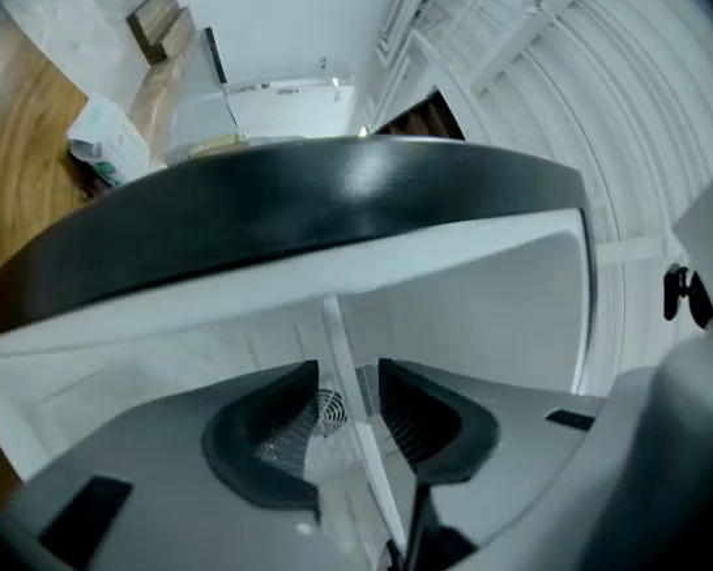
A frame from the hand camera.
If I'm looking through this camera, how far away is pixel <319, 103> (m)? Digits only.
2.619

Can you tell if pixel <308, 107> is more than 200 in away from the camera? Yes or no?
no

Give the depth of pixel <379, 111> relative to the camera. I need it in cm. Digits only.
250.1

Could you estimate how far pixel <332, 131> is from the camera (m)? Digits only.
3.496

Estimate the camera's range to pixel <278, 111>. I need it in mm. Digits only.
2549

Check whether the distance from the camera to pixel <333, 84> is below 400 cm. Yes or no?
yes

